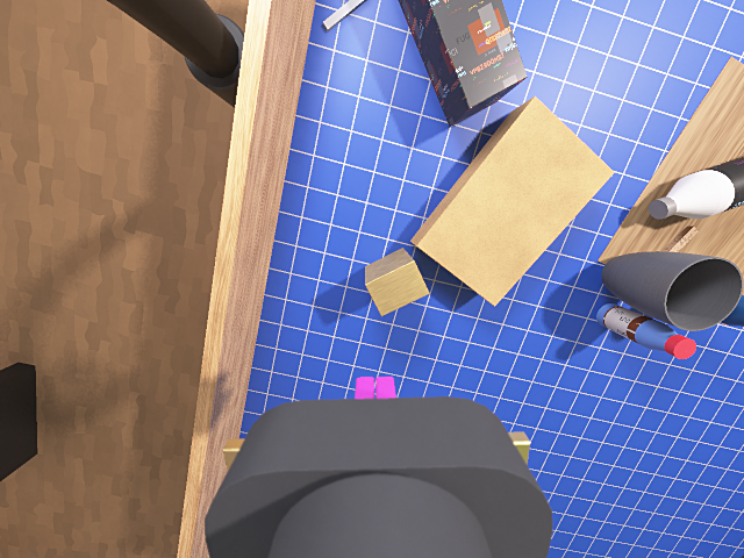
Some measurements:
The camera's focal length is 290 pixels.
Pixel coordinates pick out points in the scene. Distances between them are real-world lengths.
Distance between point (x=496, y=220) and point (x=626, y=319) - 27.5 centimetres
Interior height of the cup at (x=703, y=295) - 12.4 centimetres
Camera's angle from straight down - 14 deg
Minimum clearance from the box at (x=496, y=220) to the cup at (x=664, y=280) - 12.0 centimetres
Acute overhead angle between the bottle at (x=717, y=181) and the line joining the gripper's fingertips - 18 deg
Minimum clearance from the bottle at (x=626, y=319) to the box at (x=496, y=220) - 18.9 centimetres
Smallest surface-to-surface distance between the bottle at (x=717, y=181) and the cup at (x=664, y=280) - 4.9 centimetres
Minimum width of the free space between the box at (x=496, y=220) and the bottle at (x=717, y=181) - 10.2 centimetres
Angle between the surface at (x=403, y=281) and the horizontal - 0 deg
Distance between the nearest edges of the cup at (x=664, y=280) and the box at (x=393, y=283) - 29.9 centimetres
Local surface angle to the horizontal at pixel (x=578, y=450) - 0 deg
